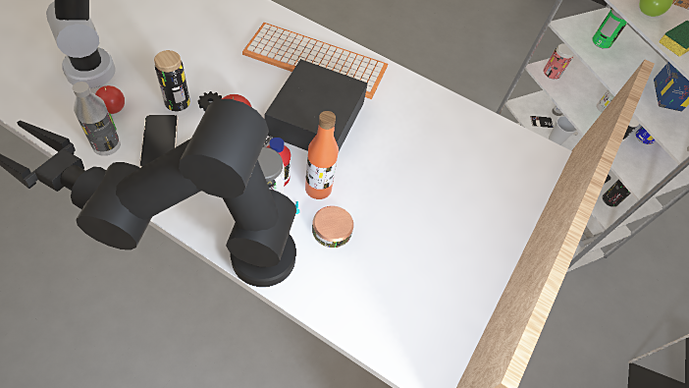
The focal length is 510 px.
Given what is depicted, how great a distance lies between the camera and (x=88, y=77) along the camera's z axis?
1.17m

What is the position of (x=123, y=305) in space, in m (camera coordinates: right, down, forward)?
(-0.825, 0.416, 1.837)

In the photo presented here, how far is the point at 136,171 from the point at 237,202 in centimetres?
16.1

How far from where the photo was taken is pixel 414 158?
1195 millimetres

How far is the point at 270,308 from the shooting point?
1899mm

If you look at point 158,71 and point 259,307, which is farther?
point 259,307

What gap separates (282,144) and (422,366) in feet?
1.66

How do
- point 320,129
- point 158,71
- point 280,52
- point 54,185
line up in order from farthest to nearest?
point 280,52, point 158,71, point 320,129, point 54,185

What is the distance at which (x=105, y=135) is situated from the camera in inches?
41.47

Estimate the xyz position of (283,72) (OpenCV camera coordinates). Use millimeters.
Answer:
(-158, -312, 1302)

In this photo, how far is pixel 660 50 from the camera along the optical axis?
1.45 meters

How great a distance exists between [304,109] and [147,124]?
36.4cm

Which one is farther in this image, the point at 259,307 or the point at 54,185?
the point at 259,307

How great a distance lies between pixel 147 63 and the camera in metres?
1.27

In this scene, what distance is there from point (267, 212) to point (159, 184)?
17.9 centimetres

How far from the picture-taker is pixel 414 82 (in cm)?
133.6

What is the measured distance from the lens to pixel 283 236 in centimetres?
87.7
